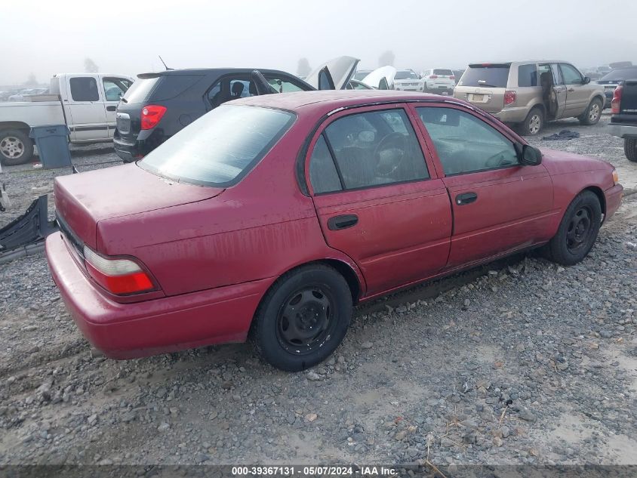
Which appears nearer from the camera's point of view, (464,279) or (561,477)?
(561,477)

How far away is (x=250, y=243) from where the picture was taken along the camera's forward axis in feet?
9.07

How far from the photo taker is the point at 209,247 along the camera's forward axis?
2650mm

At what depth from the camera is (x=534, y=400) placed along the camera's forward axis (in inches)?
114

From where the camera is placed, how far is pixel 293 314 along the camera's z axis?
306 centimetres

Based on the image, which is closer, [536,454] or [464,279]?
[536,454]

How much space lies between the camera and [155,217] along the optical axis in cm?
259

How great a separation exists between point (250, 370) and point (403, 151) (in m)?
1.76

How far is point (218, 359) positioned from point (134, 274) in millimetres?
1074

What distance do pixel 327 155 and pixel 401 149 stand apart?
0.61 m

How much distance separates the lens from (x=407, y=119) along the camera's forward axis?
3.53 meters

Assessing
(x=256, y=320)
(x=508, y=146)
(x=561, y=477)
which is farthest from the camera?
(x=508, y=146)

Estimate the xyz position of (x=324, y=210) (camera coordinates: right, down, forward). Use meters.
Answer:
(0.04, -0.17, 3.02)

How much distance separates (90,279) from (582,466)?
2681 mm

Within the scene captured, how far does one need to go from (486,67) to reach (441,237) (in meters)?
10.2

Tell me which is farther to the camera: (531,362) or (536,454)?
(531,362)

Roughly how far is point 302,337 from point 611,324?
230 cm

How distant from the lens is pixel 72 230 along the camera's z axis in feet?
9.65

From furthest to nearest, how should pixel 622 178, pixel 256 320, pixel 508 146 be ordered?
pixel 622 178
pixel 508 146
pixel 256 320

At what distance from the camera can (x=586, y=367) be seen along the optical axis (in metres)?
3.20

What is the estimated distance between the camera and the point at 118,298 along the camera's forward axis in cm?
254

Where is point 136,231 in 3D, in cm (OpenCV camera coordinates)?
(-90, -4, 252)

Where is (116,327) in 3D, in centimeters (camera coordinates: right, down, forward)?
(-100, 44, 252)
